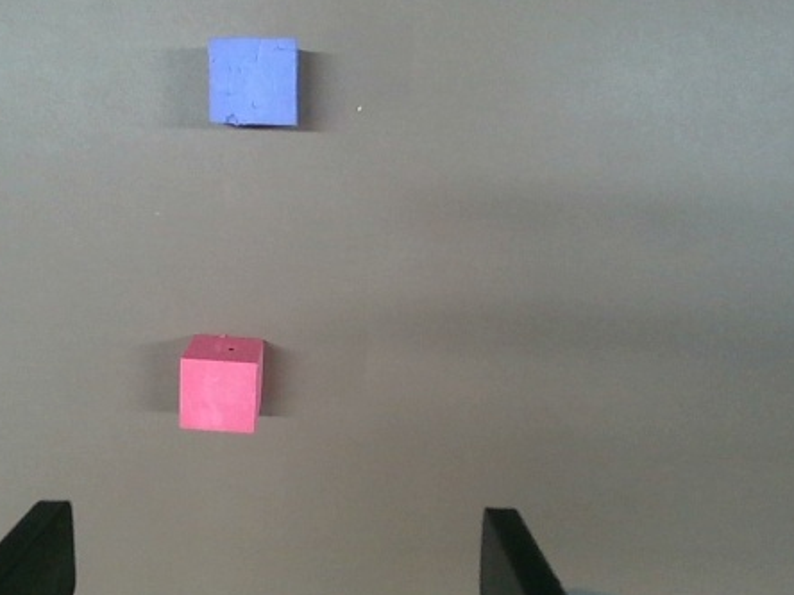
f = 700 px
- Does reaching the small matte pinkish-red foam-like cube near <222, 365> mean moving the hand left or right? Tell me briefly.
- The answer is left.
- State the lateral offset of the purple cube near <251, 70> with respect to the gripper tips. I need it in cm. Tell me briefly.
- Around 4.0 centimetres to the left.
- In the wrist camera, up or down from the end effector centerline, how far is the purple cube near <251, 70>, in cm? Tell me briefly.
- About 18.4 centimetres up.
- how far forward must the claw go to be level with the small matte pinkish-red foam-like cube near <222, 365>
I need it in cm. Tell me briefly.
- Around 37.0 centimetres to go.
- Along the gripper's pointing direction, how far is the fingertip plane from the purple cube near <251, 70>, in cm? Tell me briefly.
- Looks like 34.2 centimetres.
